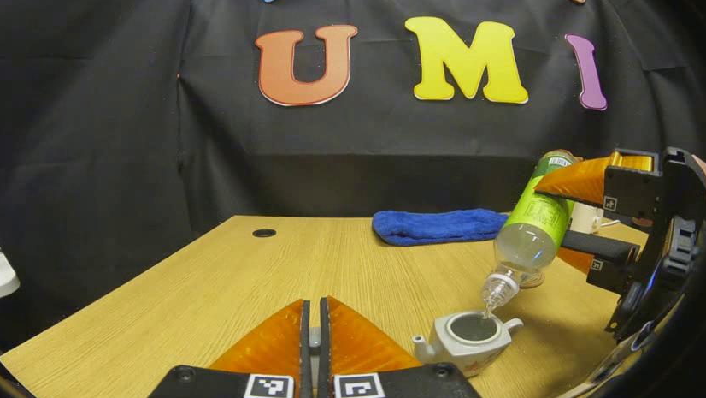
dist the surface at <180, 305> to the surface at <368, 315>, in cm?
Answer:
Around 23.8 centimeters.
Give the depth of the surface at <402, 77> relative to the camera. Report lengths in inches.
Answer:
Around 26.3 inches.
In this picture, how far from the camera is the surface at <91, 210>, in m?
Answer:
Around 0.467 meters.
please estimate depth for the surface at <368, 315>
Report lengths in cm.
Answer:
Around 29.9 centimeters.
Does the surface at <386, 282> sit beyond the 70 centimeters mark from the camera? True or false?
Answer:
False.
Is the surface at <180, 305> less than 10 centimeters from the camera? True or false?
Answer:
False.
